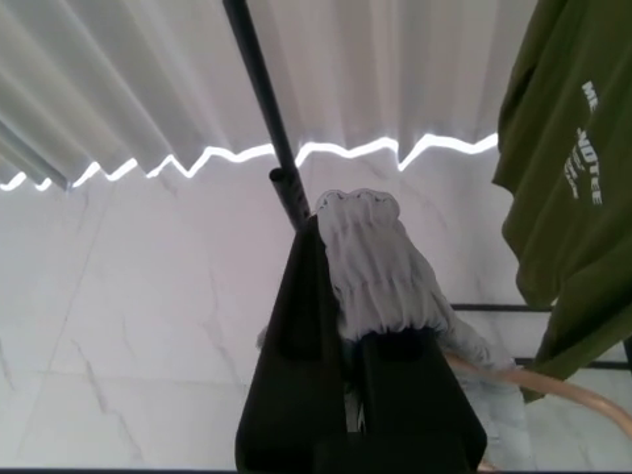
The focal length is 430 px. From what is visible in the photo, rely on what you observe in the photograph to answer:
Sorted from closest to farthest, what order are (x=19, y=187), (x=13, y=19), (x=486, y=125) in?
(x=13, y=19), (x=486, y=125), (x=19, y=187)

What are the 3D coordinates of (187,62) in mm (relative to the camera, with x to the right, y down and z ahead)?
(-374, -509, 1219)

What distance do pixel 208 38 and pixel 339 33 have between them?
35.2cm

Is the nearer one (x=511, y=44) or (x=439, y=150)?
(x=511, y=44)

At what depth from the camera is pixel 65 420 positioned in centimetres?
123.9

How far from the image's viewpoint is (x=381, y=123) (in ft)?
4.645

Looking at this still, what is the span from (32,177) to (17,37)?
0.705 m

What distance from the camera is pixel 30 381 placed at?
1.323 metres

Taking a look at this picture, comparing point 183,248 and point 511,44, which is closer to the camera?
point 511,44

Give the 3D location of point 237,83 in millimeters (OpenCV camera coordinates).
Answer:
(-237, -463, 1272)

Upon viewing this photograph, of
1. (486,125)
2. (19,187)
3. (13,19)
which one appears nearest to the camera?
(13,19)

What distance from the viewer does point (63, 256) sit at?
153.0cm

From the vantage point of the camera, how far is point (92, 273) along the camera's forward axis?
4.836ft

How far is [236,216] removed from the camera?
1.482m

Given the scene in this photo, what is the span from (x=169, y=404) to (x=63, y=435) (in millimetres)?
330

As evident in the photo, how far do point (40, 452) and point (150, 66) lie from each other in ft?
3.872

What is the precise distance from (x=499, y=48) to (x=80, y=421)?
5.193ft

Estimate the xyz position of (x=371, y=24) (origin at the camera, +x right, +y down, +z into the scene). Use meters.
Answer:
(0.144, -0.549, 1.100)

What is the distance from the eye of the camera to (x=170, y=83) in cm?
129.9

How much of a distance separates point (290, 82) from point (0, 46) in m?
0.833

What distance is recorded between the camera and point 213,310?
4.371 ft

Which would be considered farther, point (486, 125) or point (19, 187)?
point (19, 187)

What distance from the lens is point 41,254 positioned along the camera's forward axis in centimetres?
155.3
